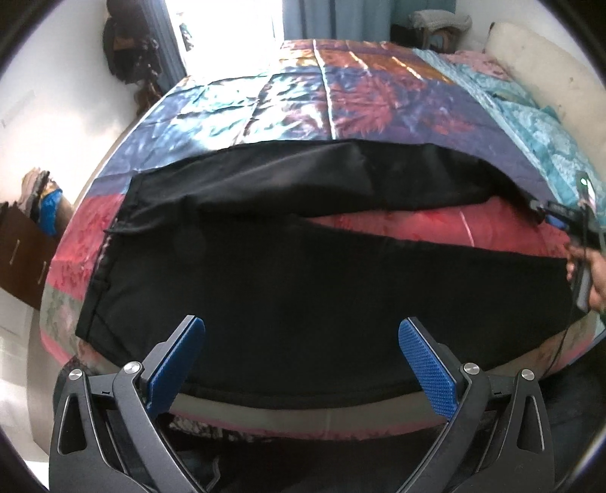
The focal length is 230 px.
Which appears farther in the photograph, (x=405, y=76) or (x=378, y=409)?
(x=405, y=76)

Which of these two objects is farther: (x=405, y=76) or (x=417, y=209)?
(x=405, y=76)

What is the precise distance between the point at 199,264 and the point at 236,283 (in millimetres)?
54

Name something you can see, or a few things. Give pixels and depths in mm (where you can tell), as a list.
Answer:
- bed (378, 95): 529 mm
- teal blanket (538, 124)
- window (227, 34)

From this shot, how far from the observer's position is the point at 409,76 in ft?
2.122

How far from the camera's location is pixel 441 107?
1.676ft

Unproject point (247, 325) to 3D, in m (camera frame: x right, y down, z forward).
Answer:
(-0.054, 0.074, 0.224)

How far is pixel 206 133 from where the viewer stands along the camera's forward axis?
1.504 ft

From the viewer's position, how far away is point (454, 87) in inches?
24.48

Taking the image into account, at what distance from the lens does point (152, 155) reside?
0.443 m

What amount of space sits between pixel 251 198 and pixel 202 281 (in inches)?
4.61

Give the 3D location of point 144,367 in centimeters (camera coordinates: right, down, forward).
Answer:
(-5.8, 4.3, 6.5)

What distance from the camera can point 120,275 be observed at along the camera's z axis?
26.1cm

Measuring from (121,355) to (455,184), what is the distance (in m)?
0.554

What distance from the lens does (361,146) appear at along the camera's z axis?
374 mm

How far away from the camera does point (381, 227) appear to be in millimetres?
287

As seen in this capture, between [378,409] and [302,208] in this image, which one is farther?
[302,208]

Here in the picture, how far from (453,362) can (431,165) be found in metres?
0.382
